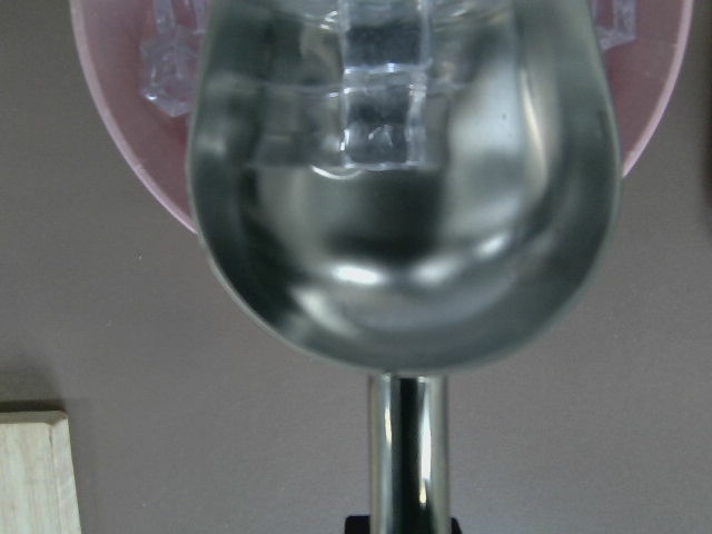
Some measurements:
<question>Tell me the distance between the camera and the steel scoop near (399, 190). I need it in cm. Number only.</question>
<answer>13</answer>
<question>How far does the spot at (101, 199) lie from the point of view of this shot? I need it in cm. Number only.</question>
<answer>26</answer>
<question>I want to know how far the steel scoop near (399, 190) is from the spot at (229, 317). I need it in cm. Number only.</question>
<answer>17</answer>
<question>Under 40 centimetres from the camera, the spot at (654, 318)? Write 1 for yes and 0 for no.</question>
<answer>1</answer>
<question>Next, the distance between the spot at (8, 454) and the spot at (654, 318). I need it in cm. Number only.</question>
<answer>35</answer>
